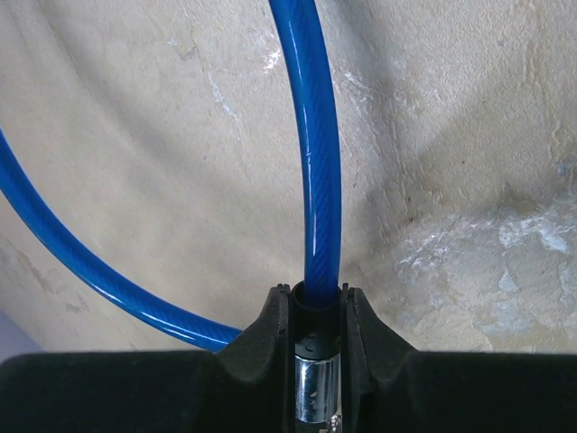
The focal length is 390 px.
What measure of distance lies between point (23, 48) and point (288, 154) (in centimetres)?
17.2

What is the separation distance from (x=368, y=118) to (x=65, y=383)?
12.3 centimetres

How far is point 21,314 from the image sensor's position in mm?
603

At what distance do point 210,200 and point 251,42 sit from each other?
90mm

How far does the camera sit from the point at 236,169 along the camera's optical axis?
18.8 cm

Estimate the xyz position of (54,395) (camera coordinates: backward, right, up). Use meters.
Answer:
(-0.033, -0.019, -0.014)

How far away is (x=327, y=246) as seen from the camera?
0.423 ft

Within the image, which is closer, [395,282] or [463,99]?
[463,99]

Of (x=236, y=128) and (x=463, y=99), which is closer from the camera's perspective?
(x=463, y=99)

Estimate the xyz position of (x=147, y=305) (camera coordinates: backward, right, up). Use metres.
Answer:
(-0.175, -0.060, -0.038)

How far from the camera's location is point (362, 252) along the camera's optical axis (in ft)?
0.566

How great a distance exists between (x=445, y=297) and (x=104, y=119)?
0.653 feet

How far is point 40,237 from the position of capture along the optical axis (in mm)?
192

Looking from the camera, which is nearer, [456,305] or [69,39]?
[456,305]

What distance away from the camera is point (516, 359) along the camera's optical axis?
32 mm

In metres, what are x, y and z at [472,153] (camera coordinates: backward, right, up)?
(-0.123, 0.060, 0.021)

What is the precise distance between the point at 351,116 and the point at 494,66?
0.049 m

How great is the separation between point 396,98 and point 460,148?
0.027 m

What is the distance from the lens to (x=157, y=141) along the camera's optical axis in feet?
0.686

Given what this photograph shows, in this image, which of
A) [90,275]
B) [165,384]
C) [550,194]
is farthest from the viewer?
[90,275]

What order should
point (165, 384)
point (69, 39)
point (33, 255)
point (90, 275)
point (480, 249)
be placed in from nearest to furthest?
point (165, 384), point (480, 249), point (90, 275), point (69, 39), point (33, 255)

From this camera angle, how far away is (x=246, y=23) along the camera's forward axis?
0.471ft

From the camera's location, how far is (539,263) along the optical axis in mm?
129
